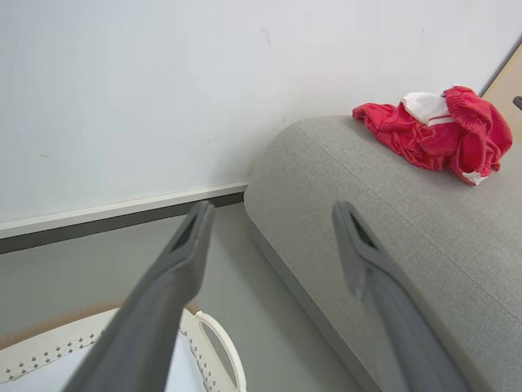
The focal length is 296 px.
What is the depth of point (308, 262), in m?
0.52
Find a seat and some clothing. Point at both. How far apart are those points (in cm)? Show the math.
Seat: at (453, 228), depth ≈ 40.3 cm
Clothing: at (435, 134), depth ≈ 45.7 cm
Difference in the image plane ≈ 13.9 cm
Depth difference = 45.7 − 40.3 = 5.4 cm
Straight-line distance = √(difference in the image plane² + depth difference²) = √(13.9² + 5.4²) = 14.9 cm
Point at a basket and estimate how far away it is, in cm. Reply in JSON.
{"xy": [60, 343], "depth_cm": 33.7}
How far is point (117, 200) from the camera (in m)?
0.58
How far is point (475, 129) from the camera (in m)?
0.42
